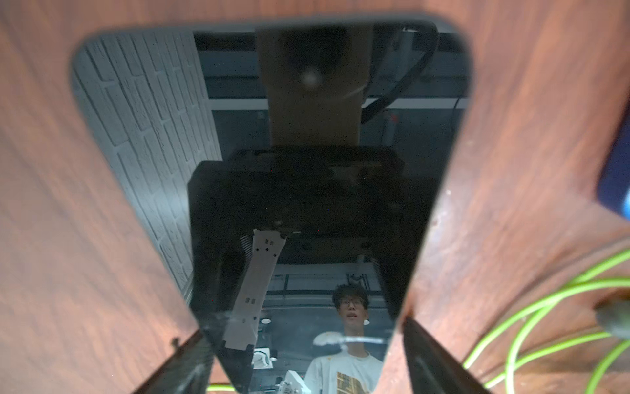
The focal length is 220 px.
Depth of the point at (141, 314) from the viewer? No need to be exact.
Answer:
around 4 in
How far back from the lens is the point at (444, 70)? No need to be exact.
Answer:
around 2 in
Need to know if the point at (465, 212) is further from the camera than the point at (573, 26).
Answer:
yes
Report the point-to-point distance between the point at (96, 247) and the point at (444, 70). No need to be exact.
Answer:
around 4 in
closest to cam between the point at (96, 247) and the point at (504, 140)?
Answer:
the point at (504, 140)
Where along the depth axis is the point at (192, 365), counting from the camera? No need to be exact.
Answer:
around 3 in
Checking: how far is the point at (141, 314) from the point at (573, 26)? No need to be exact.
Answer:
around 6 in
